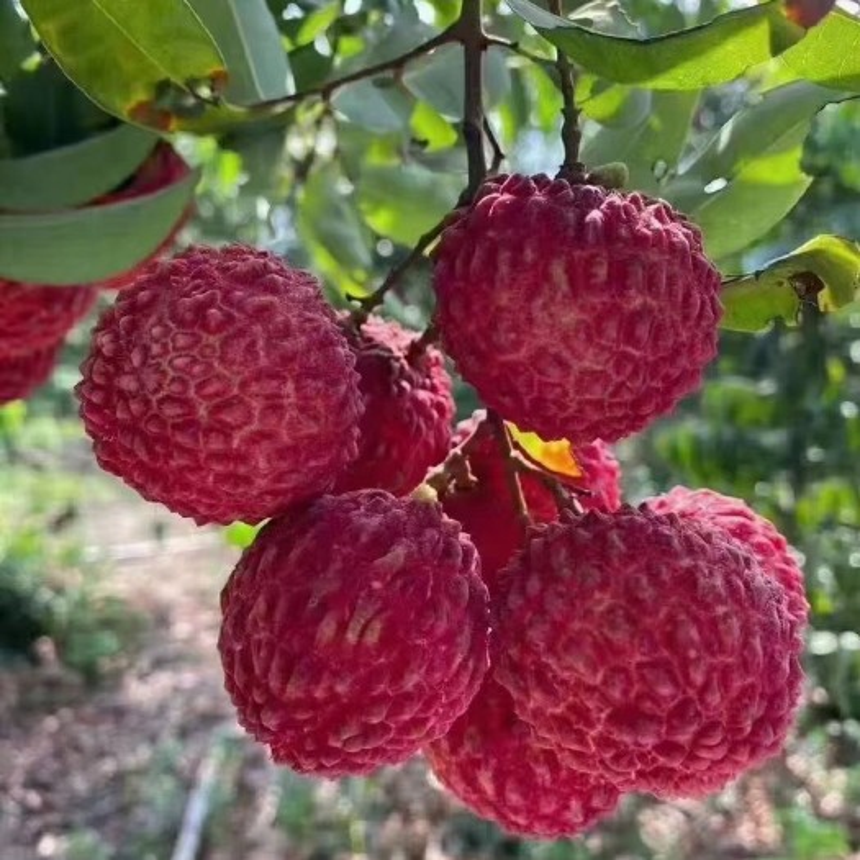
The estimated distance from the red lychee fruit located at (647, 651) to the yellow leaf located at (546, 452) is 42 mm.
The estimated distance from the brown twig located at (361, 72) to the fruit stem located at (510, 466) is 58 mm.
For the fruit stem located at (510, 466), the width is 2 mm.
